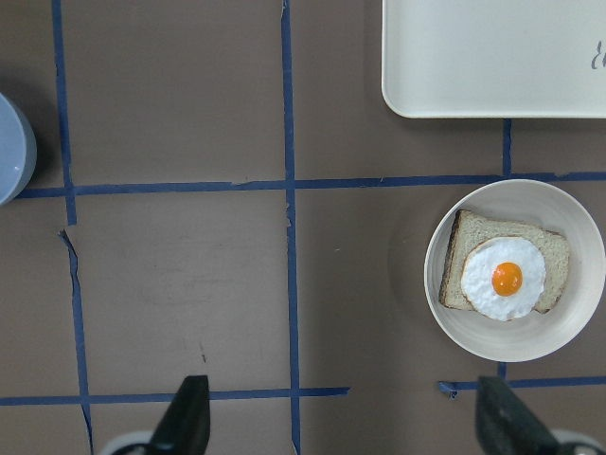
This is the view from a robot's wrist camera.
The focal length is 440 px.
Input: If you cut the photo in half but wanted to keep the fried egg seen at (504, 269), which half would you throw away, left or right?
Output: left
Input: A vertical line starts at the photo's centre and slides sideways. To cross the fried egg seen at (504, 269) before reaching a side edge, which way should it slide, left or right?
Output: right
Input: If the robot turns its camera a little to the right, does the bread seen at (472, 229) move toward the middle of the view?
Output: yes
